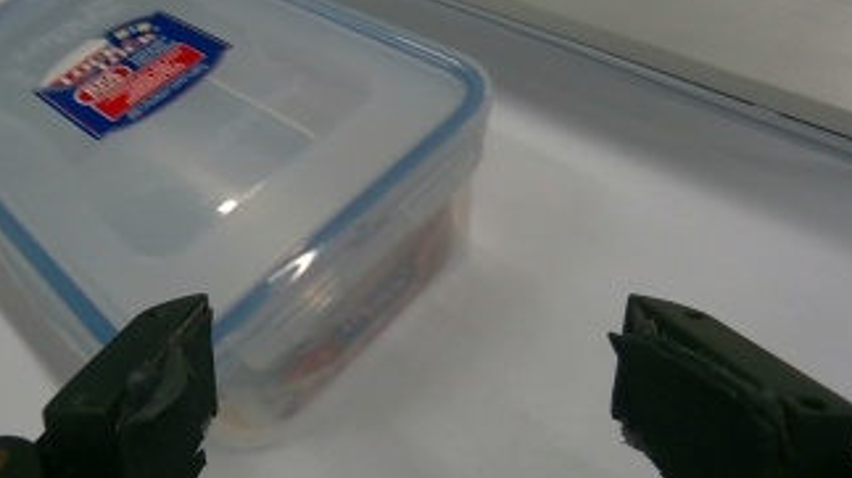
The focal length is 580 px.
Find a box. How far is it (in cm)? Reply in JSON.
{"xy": [175, 151], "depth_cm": 16.2}
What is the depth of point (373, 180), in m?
0.147
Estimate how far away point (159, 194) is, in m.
0.155
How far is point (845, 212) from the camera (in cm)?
19.3
